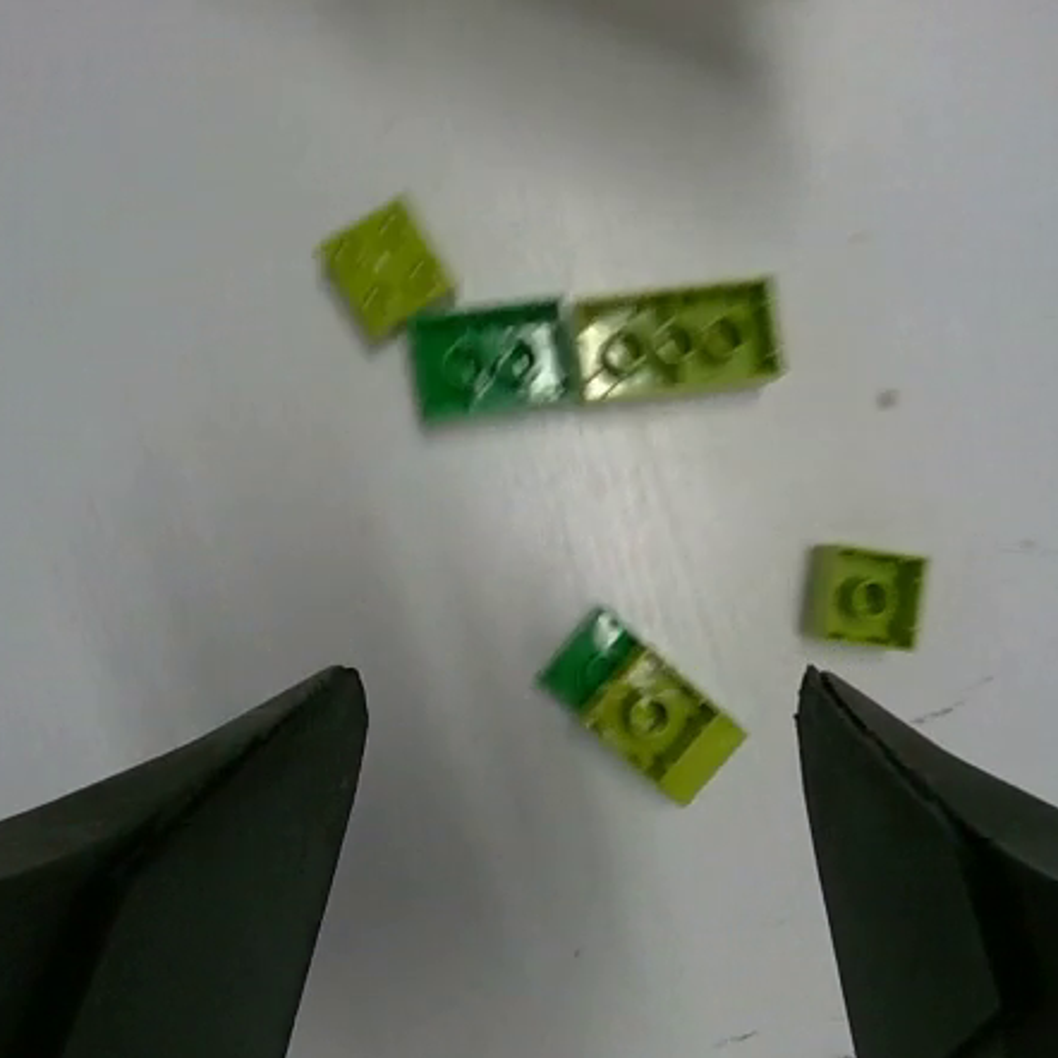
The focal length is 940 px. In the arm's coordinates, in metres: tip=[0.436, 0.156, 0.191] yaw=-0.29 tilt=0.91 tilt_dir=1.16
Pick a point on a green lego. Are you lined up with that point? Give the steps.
Green lego: pixel (690, 341)
Going straight down, the gripper lands at: (523, 643)
Gap right in the image: about 0.049 m
Gap up in the image: about 0.097 m
Image right, in the arm's axes = (cos(yaw), sin(yaw)) = (cos(-0.29), sin(-0.29)) = (0.958, -0.286)
Image up, in the arm's axes = (-sin(yaw), cos(yaw)) = (0.286, 0.958)
Move = gap right * image right + gap up * image up = 0.049 * (0.958, -0.286) + 0.097 * (0.286, 0.958) = (0.075, 0.079) m
Goal = tip + move = (0.436, 0.156) + (0.075, 0.079) = (0.511, 0.235) m
Length of the move = sqrt(0.075^2 + 0.079^2) = 0.109 m
Lined up (within 0.02 m)? 0.109 >= 0.02, so no
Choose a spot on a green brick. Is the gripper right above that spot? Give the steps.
Green brick: pixel (865, 592)
Going straight down, the gripper lands at: (523, 643)
Gap right in the image: about 0.111 m
Gap up in the image: about 0.019 m
Image right, in the arm's axes = (cos(yaw), sin(yaw)) = (cos(-0.29), sin(-0.29)) = (0.958, -0.286)
Image up, in the arm's axes = (-sin(yaw), cos(yaw)) = (0.286, 0.958)
Move = gap right * image right + gap up * image up = 0.111 * (0.958, -0.286) + 0.019 * (0.286, 0.958) = (0.112, -0.014) m
Goal = tip + move = (0.436, 0.156) + (0.112, -0.014) = (0.548, 0.142) m
Length of the move = sqrt(0.112^2 + (-0.014)^2) = 0.113 m
Lined up (within 0.02 m)? 0.113 >= 0.02, so no
